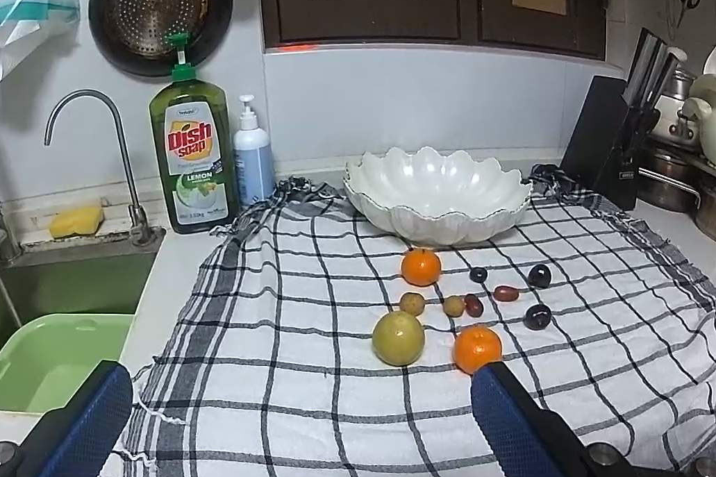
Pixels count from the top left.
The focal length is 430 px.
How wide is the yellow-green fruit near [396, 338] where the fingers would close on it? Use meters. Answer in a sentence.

In reality, the yellow-green fruit near [396, 338] is 0.047m wide.

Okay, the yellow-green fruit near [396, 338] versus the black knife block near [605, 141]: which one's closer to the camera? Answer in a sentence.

Checking the yellow-green fruit near [396, 338] against the black knife block near [605, 141], the one with less depth is the yellow-green fruit.

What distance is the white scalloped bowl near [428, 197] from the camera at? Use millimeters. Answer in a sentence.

The depth of the white scalloped bowl near [428, 197] is 689mm.

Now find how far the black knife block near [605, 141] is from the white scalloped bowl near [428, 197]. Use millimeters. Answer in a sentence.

The white scalloped bowl near [428, 197] and the black knife block near [605, 141] sit about 353mm from each other.

